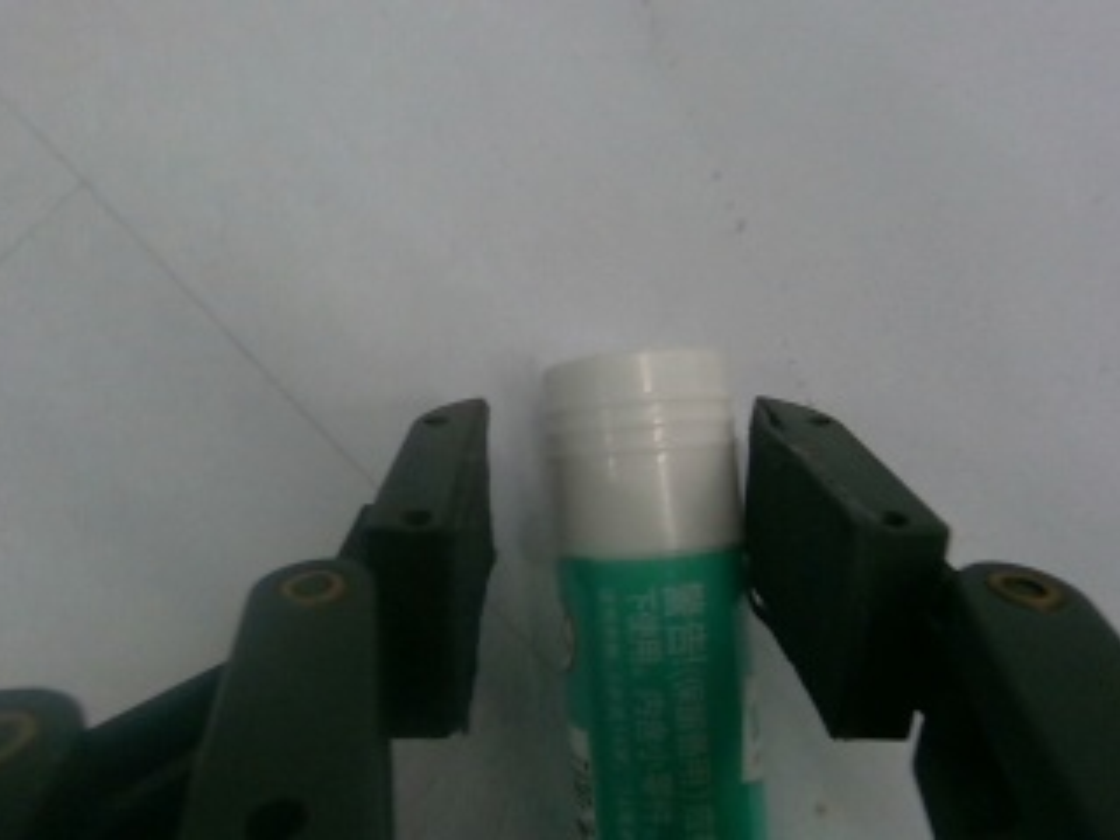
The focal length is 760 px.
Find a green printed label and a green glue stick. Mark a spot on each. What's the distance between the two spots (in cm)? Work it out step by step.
Green printed label: at (659, 670), depth ≈ 9.4 cm
Green glue stick: at (638, 421), depth ≈ 9.9 cm
Gap across the image ≈ 3.1 cm
Depth gap = 9.9 - 9.4 = 0.5 cm
Total distance = √(gap across the image² + depth gap²) = √(3.1² + 0.5²) = 3.1 cm
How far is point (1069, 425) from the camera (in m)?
0.123
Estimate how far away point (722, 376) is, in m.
0.103
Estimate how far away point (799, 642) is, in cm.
8.7
